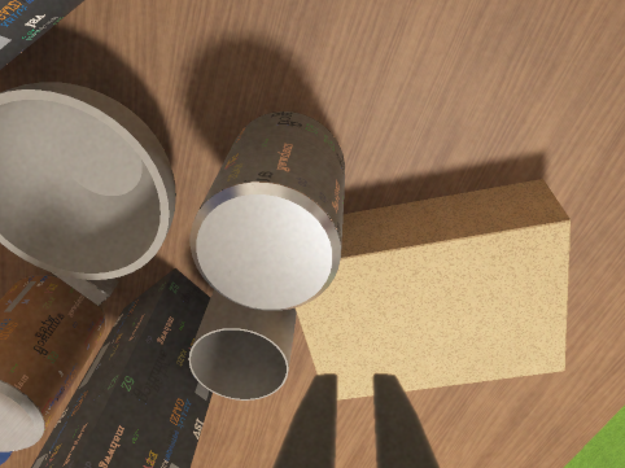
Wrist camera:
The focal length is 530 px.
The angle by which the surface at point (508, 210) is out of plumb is 0 degrees.
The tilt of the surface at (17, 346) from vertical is 0 degrees.
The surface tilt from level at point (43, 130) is 39 degrees.
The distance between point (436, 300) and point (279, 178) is 14.0 cm.
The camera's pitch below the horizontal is 60 degrees.
